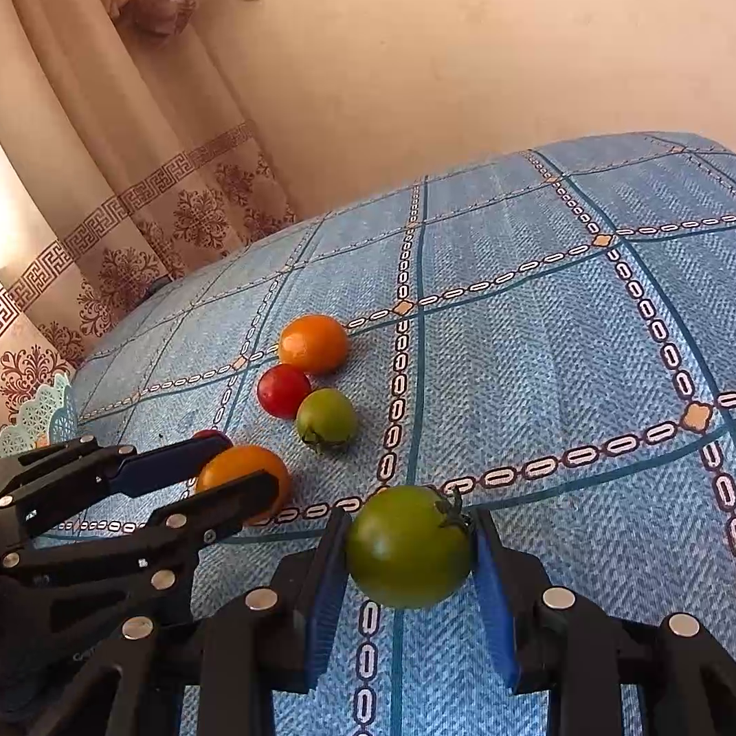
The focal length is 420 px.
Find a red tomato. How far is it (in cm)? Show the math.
Pixel: (282, 387)
Endpoints: (268, 413), (295, 368)
Apparent size = sqrt((295 - 268)**2 + (413 - 368)**2) = 52 px
Real size ~ 2.7 cm
Distance from the camera = focal length * real size / apparent size = 420 * 2.7 / 52 = 21.8 cm
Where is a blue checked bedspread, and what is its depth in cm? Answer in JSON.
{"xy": [690, 396], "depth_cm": 13.6}
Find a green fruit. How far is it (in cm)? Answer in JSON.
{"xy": [407, 545], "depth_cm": 10.0}
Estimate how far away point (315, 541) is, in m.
0.17
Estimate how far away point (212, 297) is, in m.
0.40
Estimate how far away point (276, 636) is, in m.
0.07
